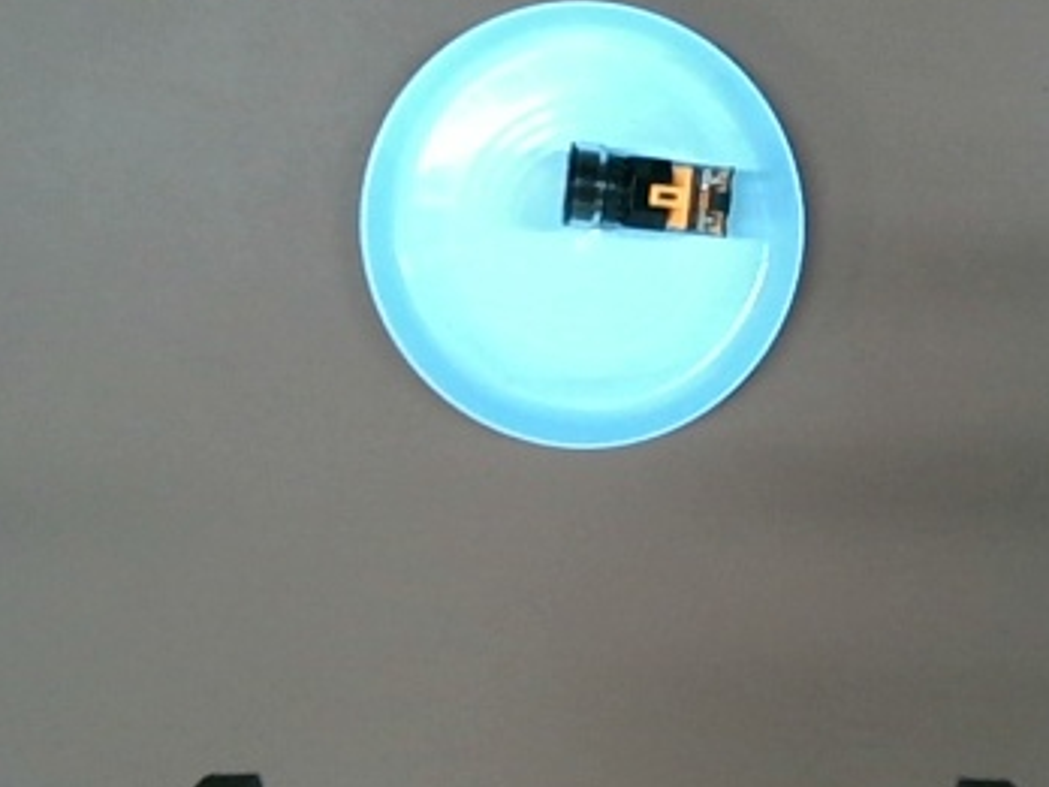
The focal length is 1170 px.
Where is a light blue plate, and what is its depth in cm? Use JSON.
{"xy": [568, 336], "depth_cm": 51.1}
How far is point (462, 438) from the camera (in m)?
0.52
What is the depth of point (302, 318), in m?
0.51
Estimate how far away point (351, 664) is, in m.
0.54
